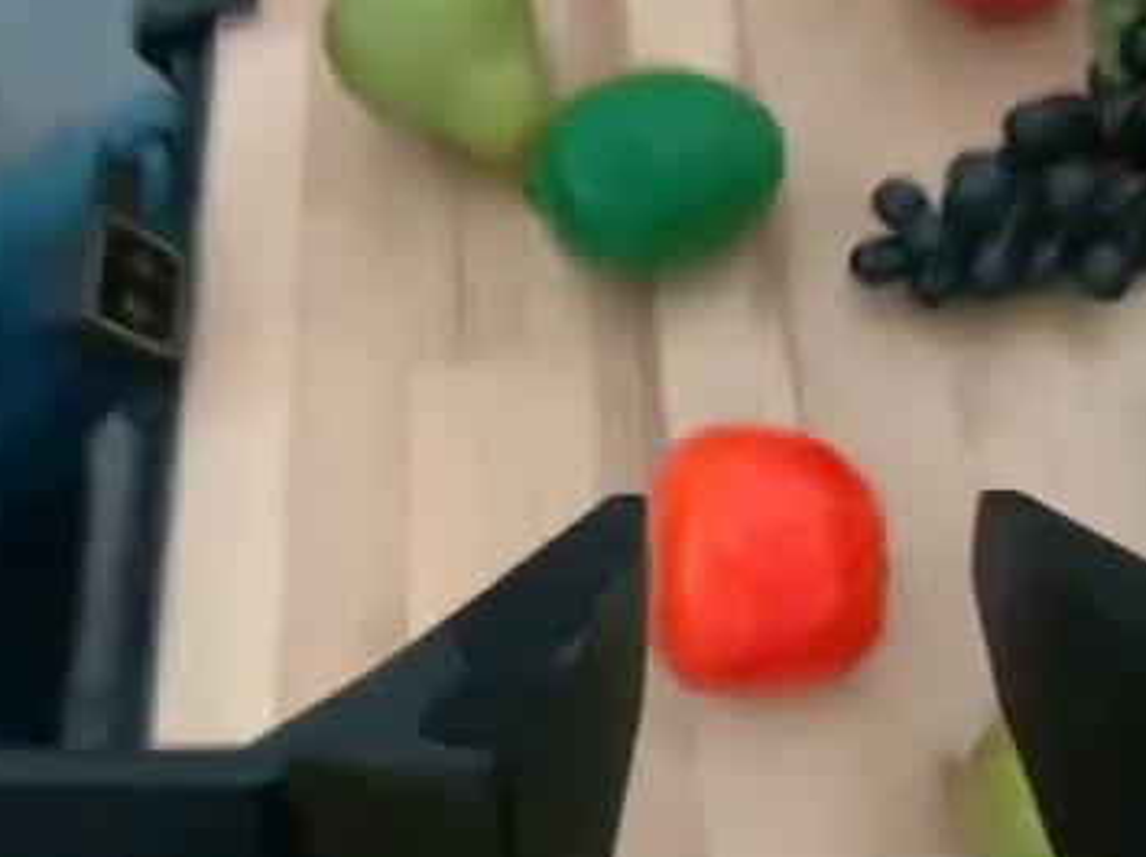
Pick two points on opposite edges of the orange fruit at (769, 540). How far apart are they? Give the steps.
True size ≈ 6.9 cm
Edges: (769, 430), (769, 693)
Apparent size = 693 − 430 = 263 px
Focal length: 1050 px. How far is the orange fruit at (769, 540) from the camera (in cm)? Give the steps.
Distance from the camera = focal length × true size ÷ apparent size = 1050 × 6.9 ÷ 263 = 27.5 cm
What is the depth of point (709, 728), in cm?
31.6
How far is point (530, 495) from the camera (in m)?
0.354
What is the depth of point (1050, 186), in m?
0.306
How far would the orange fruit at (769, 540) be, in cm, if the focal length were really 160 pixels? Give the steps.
Distance from the camera = focal length × true size ÷ apparent size = 160 × 6.9 ÷ 263 = 4.2 cm
